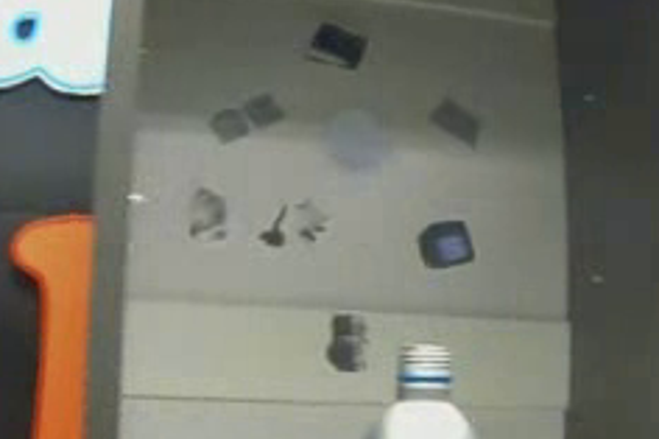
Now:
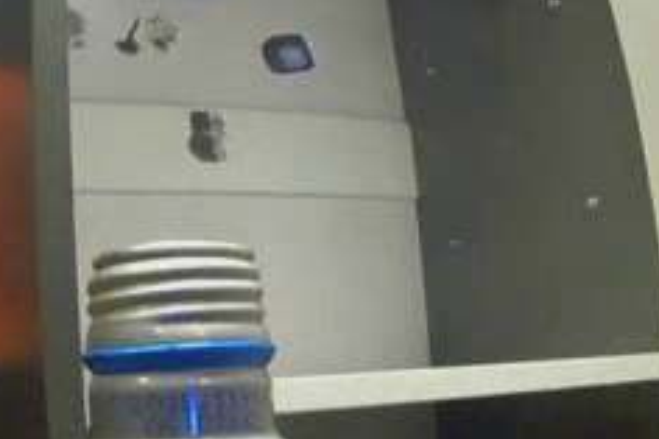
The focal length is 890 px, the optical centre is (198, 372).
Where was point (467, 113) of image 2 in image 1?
[626, 333]
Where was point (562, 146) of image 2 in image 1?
out of view
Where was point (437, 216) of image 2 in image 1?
out of view
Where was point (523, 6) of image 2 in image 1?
out of view
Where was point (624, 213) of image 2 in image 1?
out of view
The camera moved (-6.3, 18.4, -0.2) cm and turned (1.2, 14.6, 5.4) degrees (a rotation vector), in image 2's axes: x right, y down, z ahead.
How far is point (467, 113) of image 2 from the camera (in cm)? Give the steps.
In image 1: (626, 333)
Lens distortion: too large to triangulate
Estimated depth: about 62.8 cm
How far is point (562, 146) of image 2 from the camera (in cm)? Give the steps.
In image 1: out of view, so can't triangulate
Estimated depth: about 53.8 cm
